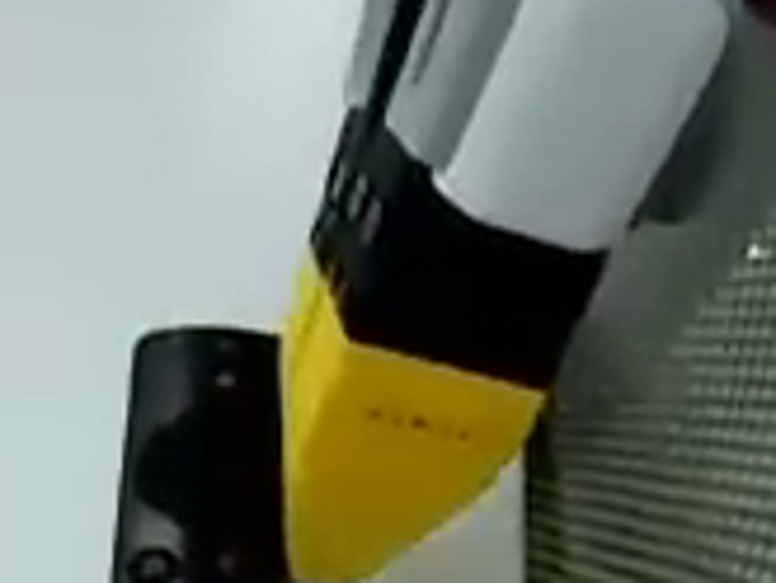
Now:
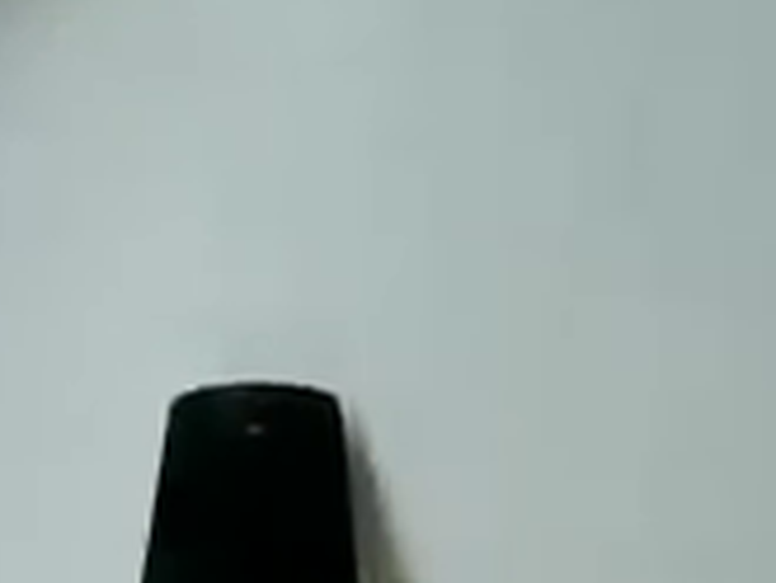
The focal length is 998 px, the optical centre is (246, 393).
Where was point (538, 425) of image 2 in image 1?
out of view
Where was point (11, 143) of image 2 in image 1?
out of view
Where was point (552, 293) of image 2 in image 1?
out of view
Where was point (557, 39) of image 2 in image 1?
out of view
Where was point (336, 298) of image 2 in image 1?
out of view
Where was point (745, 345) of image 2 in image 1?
out of view
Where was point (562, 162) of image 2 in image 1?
out of view
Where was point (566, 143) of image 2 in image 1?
out of view
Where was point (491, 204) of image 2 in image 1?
out of view
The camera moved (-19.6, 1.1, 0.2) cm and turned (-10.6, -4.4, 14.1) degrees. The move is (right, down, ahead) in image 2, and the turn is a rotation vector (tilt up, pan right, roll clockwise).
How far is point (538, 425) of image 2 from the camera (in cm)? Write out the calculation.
Match in image 1: out of view, so can't triangulate
Depth by eye ≈ 20.5 cm
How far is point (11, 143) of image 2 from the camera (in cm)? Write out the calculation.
Match in image 1: out of view, so can't triangulate
Depth by eye ≈ 32.6 cm
